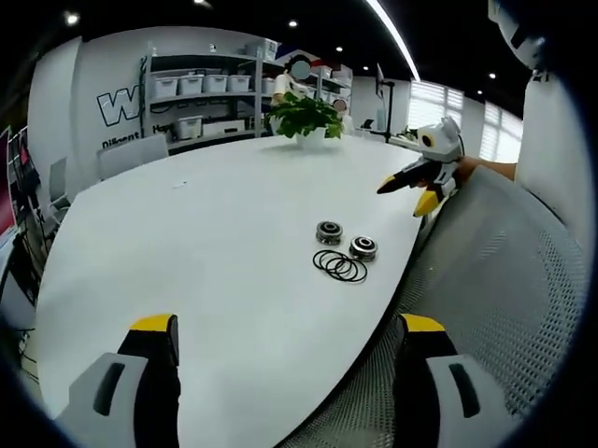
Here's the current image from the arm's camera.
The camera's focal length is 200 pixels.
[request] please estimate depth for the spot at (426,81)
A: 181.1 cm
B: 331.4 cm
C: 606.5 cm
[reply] B
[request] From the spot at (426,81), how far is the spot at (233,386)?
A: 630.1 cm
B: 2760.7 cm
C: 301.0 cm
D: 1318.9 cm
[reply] A
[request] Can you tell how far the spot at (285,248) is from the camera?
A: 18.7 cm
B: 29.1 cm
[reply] B
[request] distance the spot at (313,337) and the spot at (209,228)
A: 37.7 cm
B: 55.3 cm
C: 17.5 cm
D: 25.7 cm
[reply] D
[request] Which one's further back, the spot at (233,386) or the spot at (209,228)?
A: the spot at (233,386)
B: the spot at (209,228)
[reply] B
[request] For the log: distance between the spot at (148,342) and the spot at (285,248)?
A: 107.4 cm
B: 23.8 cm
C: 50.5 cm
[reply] B
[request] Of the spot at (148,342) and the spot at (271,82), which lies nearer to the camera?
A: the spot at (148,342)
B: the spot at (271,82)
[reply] A
